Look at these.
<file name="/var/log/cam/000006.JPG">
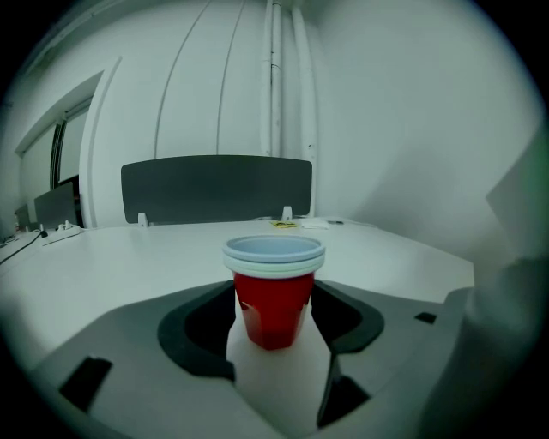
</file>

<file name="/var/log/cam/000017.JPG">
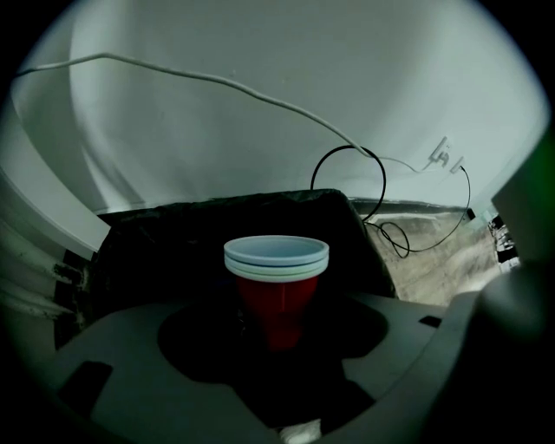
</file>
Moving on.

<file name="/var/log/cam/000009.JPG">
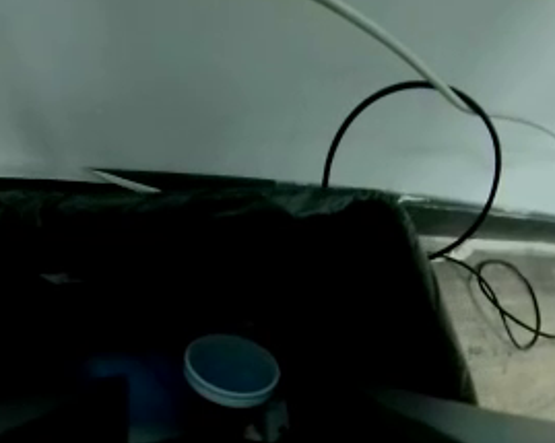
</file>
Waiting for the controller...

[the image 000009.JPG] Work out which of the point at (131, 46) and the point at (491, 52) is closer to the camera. That would be the point at (131, 46).
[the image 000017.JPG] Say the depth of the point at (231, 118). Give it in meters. Estimated at 0.185 metres.
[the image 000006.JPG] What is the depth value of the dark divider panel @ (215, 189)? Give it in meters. The camera is 0.443 metres from the dark divider panel @ (215, 189).
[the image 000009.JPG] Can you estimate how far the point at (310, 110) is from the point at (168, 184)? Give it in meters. I get 0.197 metres.
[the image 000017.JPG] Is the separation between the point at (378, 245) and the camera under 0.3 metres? No
